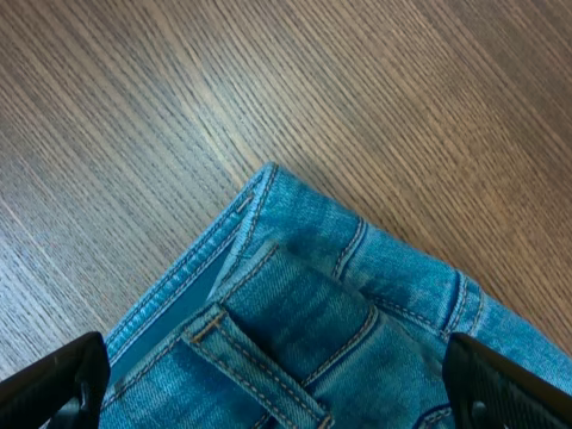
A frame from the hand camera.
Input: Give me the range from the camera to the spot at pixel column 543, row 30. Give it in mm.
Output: 157
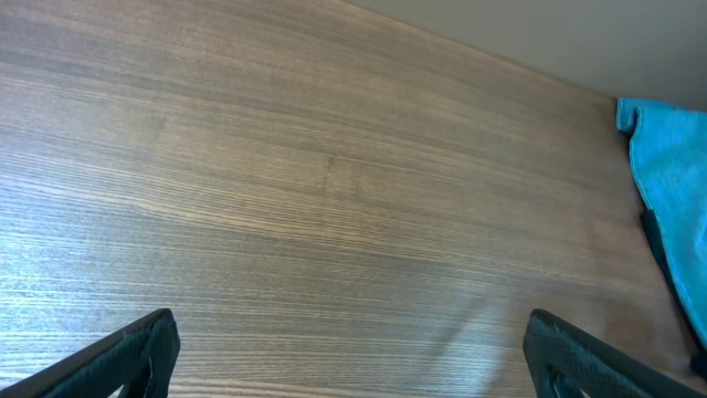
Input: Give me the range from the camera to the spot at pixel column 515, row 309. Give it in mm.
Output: 380
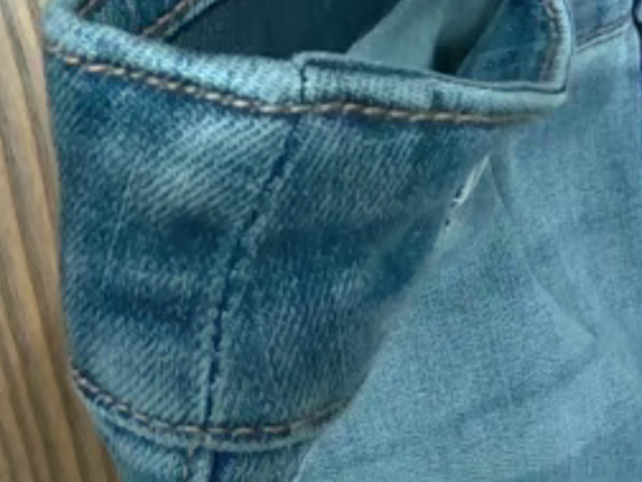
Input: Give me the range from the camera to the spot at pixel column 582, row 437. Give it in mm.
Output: 250
